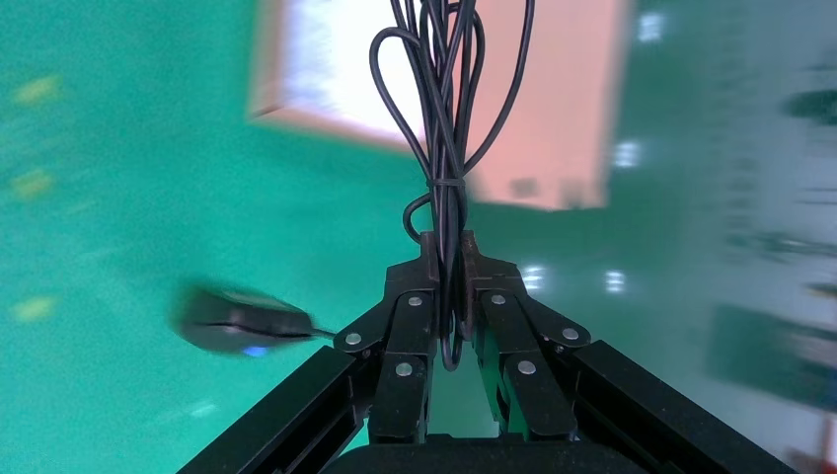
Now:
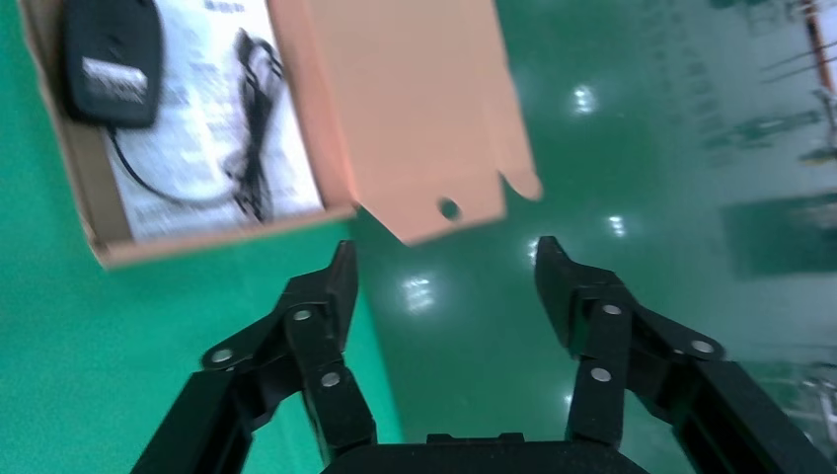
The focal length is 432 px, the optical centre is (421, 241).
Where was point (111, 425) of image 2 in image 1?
[216, 179]
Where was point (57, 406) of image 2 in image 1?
[187, 146]
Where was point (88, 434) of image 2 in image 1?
[200, 178]
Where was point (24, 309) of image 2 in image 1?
[188, 61]
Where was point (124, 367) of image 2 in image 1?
[238, 141]
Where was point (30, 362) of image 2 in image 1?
[180, 104]
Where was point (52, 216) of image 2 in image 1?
out of view
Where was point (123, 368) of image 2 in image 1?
[237, 142]
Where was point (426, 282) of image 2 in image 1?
hidden
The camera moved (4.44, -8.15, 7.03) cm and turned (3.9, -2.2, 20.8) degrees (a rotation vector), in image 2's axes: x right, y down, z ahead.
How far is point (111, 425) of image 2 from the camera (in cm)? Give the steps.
Match in image 1: (216, 179)
Lens distortion: small
Without the rotation = (216, 179) rotated by (-3.9, 2.2, -20.8) degrees = (233, 281)
Parallax in y = 281 - 425 = -144 px
Pixels from centre = 281 - 241 = 40 px
Depth = (focal length * move down - pixels from centre * move ahead) / parallax = (432 * (-8.15) - 40 * 7.03) / (-144) = (-3520.8 - 281.2) / (-144) = -3802 / (-144) = 26.4 cm
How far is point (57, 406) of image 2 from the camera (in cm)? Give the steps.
Match in image 1: (187, 146)
Lens distortion: small
Without the rotation = (187, 146) rotated by (-3.9, 2.2, -20.8) degrees = (196, 261)
Parallax in y = 261 - 406 = -145 px
Pixels from centre = 261 - 241 = 20 px
Depth = (focal length * move down - pixels from centre * move ahead) / parallax = (432 * (-8.15) - 20 * 7.03) / (-145) = (-3520.8 - 140.6) / (-145) = -3661.4 / (-145) = 25.3 cm
